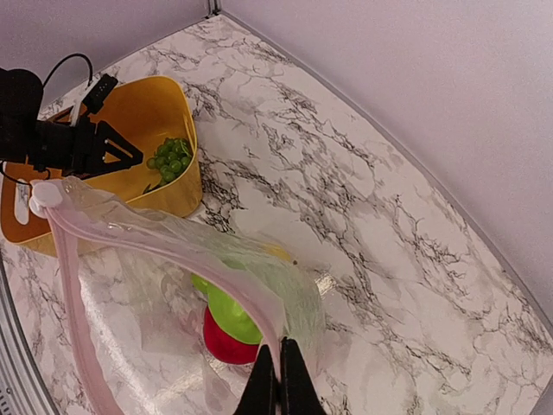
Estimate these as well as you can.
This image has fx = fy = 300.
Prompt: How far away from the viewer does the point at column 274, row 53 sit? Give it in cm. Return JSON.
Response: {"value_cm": 59.7}

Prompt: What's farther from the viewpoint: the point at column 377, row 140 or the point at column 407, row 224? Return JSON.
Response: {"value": "point at column 377, row 140"}

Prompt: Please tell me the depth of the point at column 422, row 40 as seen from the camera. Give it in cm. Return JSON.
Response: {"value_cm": 34.7}

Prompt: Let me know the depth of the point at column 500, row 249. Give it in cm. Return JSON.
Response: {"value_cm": 40.4}

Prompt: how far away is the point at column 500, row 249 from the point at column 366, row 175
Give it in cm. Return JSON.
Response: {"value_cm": 28.0}

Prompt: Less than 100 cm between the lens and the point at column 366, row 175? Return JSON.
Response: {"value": true}

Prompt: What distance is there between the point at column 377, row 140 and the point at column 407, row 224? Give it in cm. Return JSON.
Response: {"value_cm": 16.0}

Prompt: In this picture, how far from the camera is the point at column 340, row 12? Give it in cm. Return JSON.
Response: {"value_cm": 43.5}

